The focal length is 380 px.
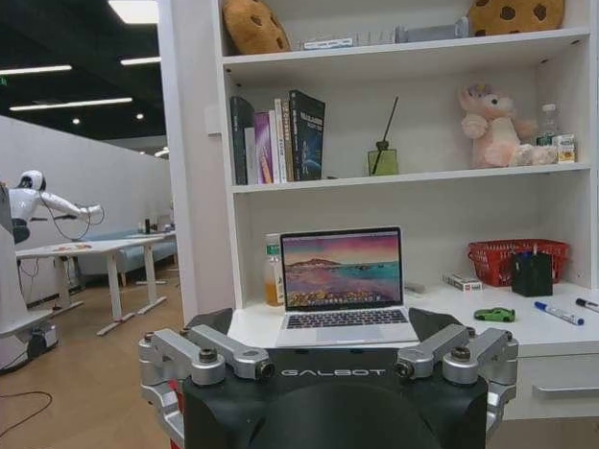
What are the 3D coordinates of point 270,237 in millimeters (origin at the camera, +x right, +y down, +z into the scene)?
(-81, 35, 1037)

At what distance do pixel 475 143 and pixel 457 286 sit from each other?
423 mm

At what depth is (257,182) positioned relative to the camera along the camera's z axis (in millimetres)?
1068

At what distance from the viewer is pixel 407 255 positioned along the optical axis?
1230mm

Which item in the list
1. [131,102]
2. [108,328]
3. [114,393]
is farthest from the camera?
[131,102]

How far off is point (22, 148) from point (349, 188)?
4465 mm

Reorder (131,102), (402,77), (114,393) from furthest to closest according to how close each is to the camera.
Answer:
(131,102)
(114,393)
(402,77)

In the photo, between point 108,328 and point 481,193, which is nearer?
point 481,193

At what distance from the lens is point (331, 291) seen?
3.028 ft

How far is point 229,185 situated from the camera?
1.01 metres

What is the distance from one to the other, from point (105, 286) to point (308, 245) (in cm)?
490.3

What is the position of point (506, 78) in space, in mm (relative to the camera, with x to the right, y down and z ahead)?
(649, -460, 1175)

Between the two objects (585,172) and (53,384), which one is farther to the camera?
(53,384)

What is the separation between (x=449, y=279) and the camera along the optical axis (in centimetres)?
114.4

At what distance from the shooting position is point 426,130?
1.20 m

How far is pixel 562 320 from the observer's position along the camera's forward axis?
776 mm

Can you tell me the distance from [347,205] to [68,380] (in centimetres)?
218.2

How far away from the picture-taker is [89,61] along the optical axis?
490.2cm

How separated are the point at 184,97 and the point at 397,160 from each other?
2.367 feet

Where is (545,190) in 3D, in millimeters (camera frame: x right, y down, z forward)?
(763, -106, 1158)

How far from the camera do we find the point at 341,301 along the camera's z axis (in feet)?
3.03

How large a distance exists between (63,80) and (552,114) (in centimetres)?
645.1

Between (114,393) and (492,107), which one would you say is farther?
(114,393)
